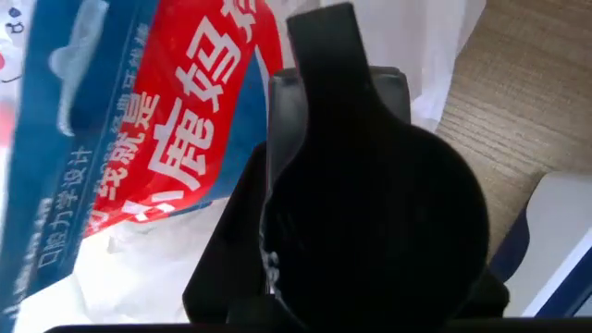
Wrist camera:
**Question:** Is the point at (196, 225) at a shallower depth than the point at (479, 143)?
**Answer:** nope

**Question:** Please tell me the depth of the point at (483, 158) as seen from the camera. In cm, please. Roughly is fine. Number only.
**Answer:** 17

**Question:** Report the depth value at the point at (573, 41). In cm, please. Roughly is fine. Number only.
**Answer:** 16

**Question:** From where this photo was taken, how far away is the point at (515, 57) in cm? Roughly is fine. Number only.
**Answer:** 17

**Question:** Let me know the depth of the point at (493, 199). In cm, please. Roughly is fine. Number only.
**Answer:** 17

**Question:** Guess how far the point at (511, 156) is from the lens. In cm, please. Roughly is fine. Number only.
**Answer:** 17

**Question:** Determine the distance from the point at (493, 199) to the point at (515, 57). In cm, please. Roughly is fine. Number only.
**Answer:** 8

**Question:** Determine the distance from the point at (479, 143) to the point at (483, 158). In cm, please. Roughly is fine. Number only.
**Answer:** 1

